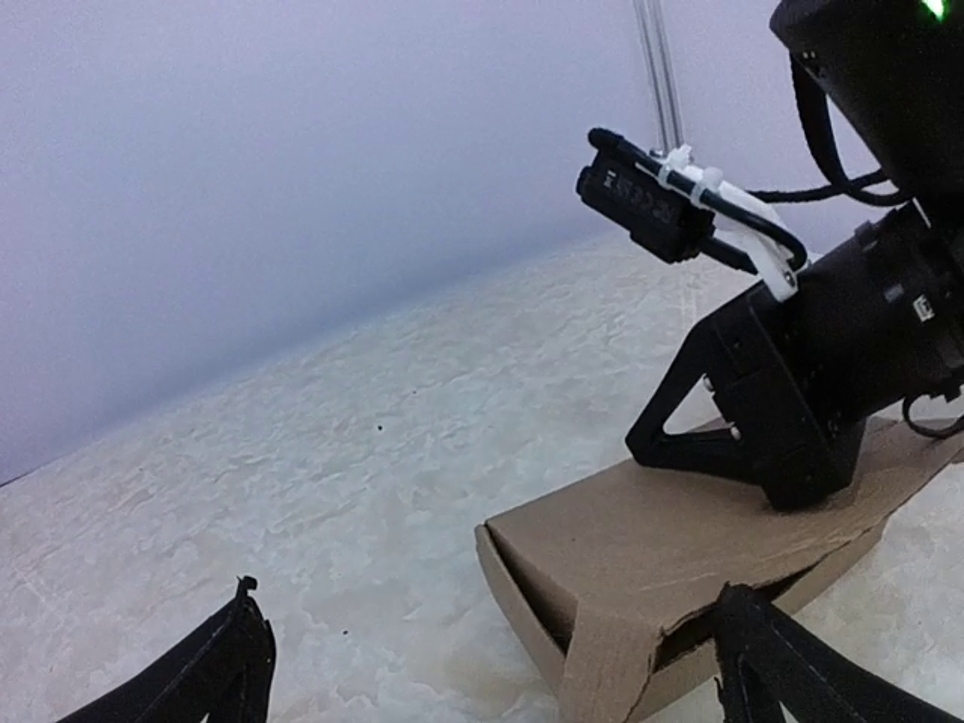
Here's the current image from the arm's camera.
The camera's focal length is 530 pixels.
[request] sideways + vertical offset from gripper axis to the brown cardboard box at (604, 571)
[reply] 37 millimetres right, 42 millimetres down.
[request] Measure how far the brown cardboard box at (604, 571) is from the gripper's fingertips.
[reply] Approximately 75 millimetres.
